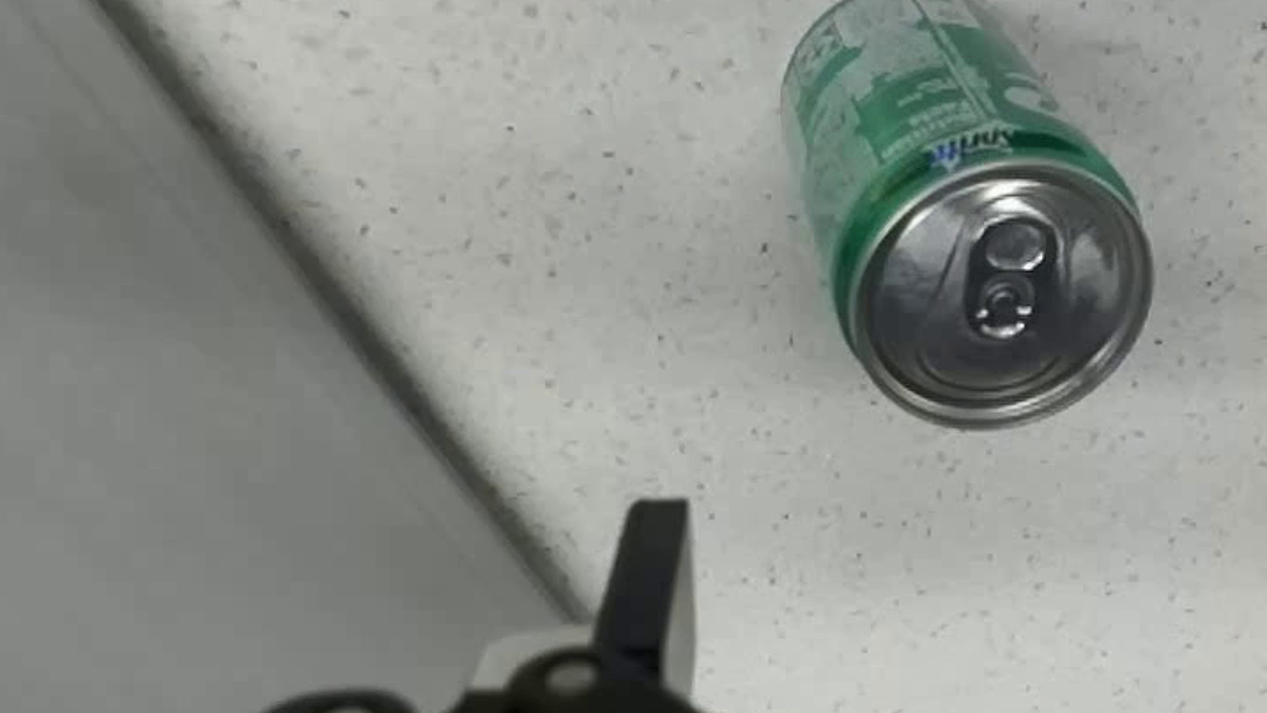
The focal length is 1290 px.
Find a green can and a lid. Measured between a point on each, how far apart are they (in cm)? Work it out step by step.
Green can: at (963, 188), depth ≈ 21.4 cm
Lid: at (1009, 276), depth ≈ 22.3 cm
Offset across the image ≈ 1.7 cm
Depth offset = 22.3 - 21.4 = 0.9 cm
Total distance = √(offset across the image² + depth offset²) = √(1.7² + 0.9²) = 1.9 cm
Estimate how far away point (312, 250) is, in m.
0.313
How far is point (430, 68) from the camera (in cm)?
29.3
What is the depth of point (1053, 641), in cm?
41.8
